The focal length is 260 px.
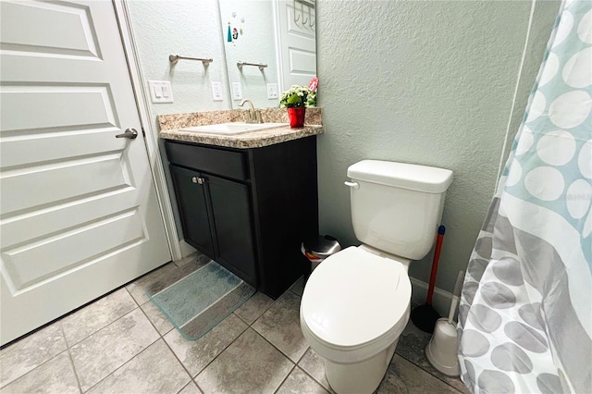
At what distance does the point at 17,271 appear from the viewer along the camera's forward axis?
1194mm

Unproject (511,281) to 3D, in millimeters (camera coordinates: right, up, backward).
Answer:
(677, -265, -801)

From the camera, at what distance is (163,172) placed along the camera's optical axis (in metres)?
1.60

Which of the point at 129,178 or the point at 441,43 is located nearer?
the point at 441,43

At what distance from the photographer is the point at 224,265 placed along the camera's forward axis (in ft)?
4.97

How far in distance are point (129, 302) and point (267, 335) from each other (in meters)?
0.85

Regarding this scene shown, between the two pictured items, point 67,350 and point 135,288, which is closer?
point 67,350

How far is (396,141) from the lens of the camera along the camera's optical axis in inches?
45.8

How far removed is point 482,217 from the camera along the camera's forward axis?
103cm

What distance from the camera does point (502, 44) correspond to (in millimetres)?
847

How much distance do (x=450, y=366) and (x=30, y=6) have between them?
2.22 meters

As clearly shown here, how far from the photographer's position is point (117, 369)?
109cm

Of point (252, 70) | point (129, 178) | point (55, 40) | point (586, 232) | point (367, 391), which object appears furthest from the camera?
point (252, 70)

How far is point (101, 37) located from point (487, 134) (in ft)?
5.78

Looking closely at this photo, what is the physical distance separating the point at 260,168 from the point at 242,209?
221 mm

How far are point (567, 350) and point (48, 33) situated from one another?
208 centimetres

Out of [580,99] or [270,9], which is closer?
[580,99]

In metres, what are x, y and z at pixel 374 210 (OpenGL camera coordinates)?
(0.34, -0.06, -1.11)

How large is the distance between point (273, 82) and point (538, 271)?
1589 millimetres

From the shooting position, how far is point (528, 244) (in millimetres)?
734

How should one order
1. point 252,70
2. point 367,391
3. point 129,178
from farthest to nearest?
point 252,70, point 129,178, point 367,391

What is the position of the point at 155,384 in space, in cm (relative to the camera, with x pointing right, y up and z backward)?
(-56, -75, -102)

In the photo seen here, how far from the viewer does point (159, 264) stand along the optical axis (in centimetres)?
172
